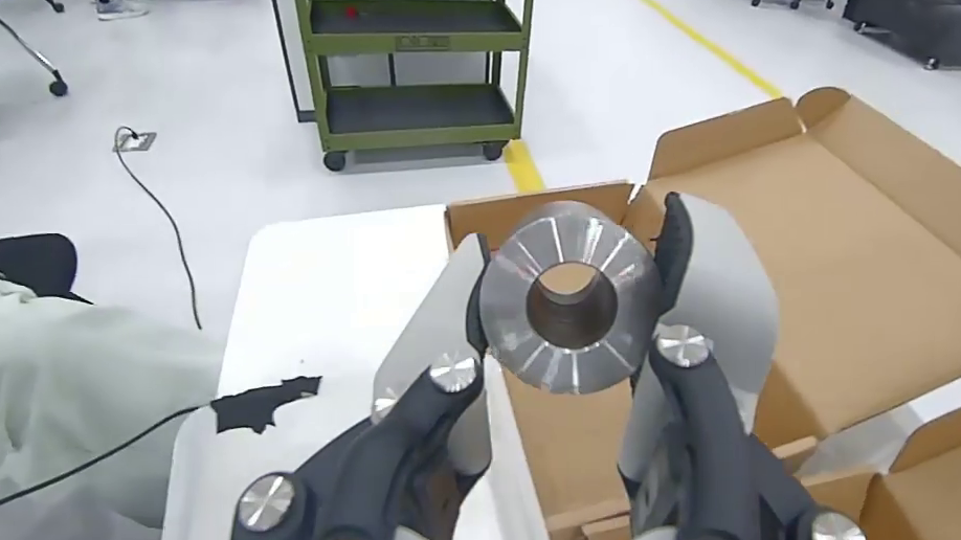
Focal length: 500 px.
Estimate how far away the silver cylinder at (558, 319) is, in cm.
10.8
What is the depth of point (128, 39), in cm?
216.6
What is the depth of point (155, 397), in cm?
51.1
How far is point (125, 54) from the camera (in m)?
2.065
